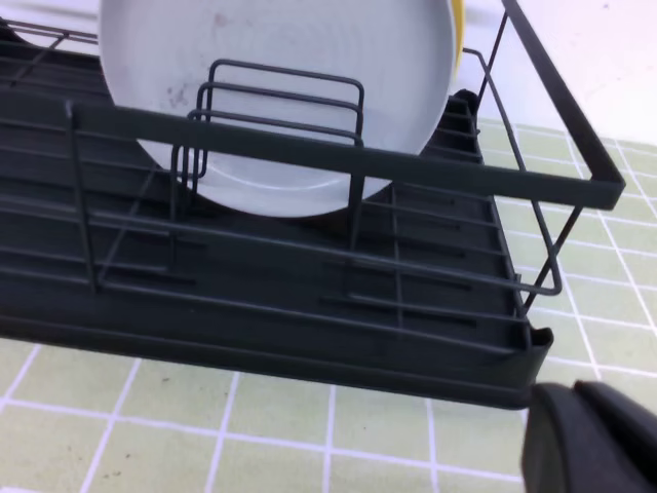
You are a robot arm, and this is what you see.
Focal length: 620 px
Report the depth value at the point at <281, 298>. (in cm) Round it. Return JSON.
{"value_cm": 35}

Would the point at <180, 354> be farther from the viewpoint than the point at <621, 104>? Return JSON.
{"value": false}

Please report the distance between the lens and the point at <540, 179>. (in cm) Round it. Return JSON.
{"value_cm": 24}

